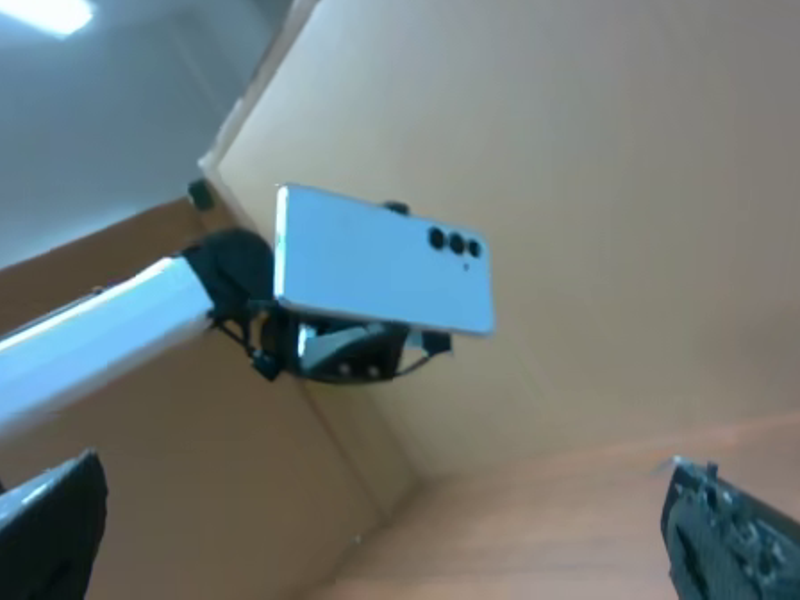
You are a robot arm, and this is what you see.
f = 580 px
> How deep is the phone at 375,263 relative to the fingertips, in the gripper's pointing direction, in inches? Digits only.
9.0
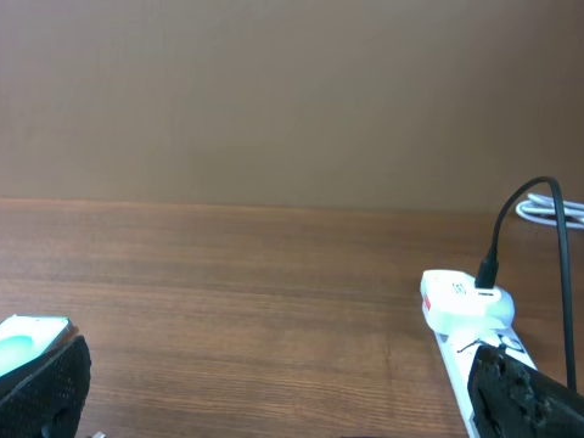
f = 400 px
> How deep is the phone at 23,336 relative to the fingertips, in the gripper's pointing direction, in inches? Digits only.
8.0
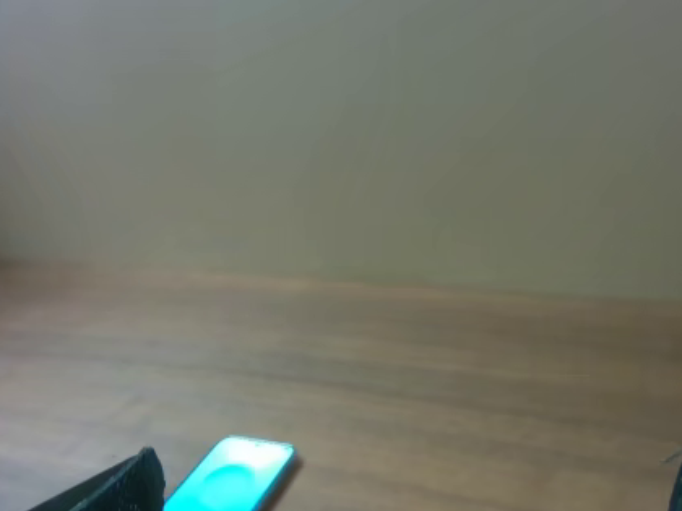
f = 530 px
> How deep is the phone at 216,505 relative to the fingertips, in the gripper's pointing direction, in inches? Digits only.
7.6
